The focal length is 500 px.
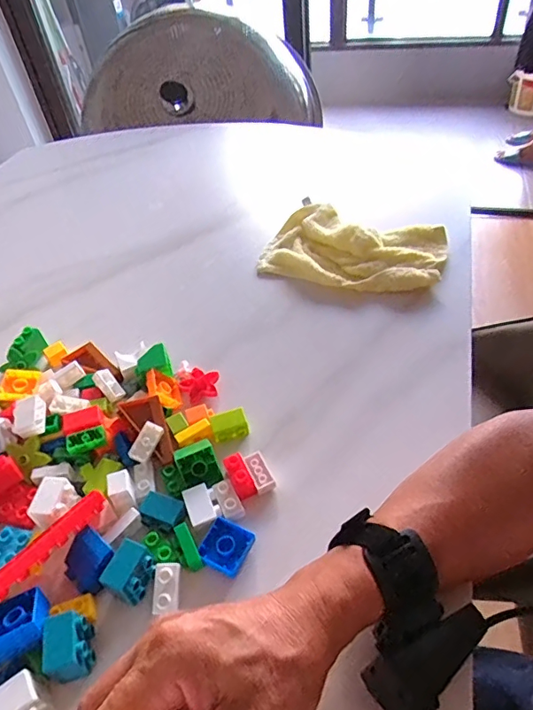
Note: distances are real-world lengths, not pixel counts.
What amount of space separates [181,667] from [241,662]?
0.091ft

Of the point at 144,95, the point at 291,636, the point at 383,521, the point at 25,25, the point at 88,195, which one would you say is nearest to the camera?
the point at 291,636

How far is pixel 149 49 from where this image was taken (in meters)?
1.078

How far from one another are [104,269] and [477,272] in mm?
2139

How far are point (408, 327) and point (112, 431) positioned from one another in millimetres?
310

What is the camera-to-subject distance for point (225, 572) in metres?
0.352

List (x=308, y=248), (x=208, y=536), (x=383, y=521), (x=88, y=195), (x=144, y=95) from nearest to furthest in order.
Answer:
(x=383, y=521), (x=208, y=536), (x=308, y=248), (x=88, y=195), (x=144, y=95)

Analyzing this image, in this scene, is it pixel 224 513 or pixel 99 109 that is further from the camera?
pixel 99 109

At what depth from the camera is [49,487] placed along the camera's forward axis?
388 mm

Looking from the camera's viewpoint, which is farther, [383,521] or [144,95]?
[144,95]

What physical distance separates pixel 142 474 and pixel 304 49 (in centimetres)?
213.2

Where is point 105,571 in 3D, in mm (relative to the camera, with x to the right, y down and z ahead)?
(-109, 147, 338)

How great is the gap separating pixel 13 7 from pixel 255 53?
1.812 metres

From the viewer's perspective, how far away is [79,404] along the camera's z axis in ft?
1.507

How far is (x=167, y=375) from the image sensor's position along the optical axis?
1.579 feet

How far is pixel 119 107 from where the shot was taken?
114.3 cm

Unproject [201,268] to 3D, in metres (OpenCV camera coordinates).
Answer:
(-0.083, -0.110, 0.634)

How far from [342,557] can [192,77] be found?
111.4 cm

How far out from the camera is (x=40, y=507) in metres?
0.377

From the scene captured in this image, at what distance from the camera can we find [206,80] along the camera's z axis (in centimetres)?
110.7

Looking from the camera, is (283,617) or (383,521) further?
(383,521)

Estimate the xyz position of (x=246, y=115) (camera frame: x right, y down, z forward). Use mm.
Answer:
(-46, -555, 1150)

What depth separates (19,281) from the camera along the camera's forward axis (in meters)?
0.666
